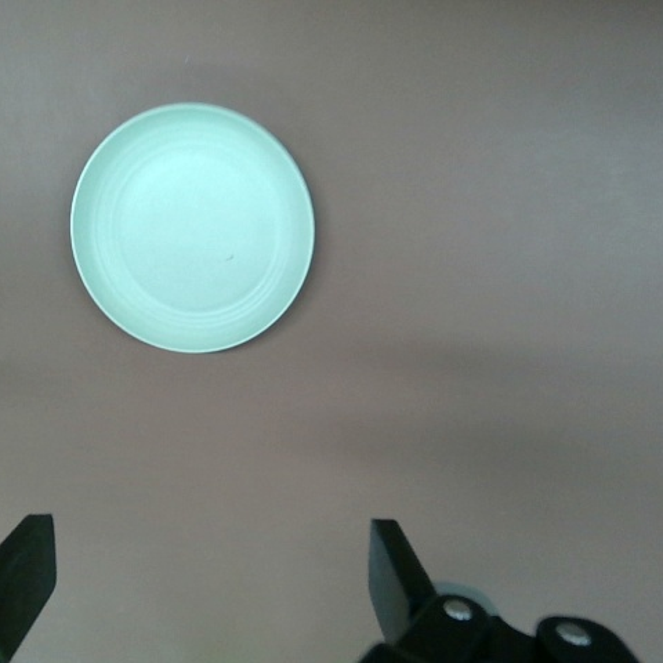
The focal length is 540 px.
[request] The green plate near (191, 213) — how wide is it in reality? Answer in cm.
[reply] Roughly 22.7 centimetres.
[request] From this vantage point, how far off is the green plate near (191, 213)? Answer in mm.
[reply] I'd estimate 512 millimetres.
